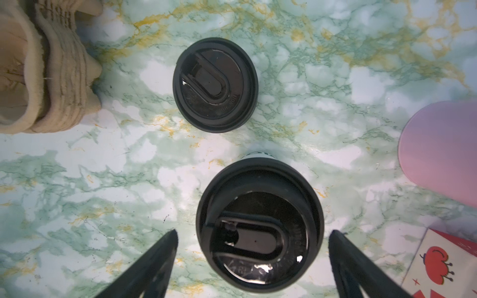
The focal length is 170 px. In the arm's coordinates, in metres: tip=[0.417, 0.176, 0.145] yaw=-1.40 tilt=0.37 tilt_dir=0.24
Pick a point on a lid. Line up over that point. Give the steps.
Lid: pixel (259, 227)
Spot straight below the gripper: (250, 231)
Error right in the picture ≈ 0.005 m
Error up in the picture ≈ 0.002 m
Picture right, in the arm's axes = (cos(yaw), sin(yaw)) = (cos(-1.40), sin(-1.40)) = (0.170, -0.985)
Picture up, in the arm's axes = (-sin(yaw), cos(yaw)) = (0.985, 0.170)
Move = error right × picture right + error up × picture up = 0.005 × (0.170, -0.985) + 0.002 × (0.985, 0.170) = (0.003, -0.005) m
Target = tip + move = (0.417, 0.176) + (0.003, -0.005) = (0.420, 0.171) m
Length of the move = √(0.003² + (-0.005)²) = 0.006 m
Lined up already (within 0.02 m)? 0.006 < 0.02, so yes
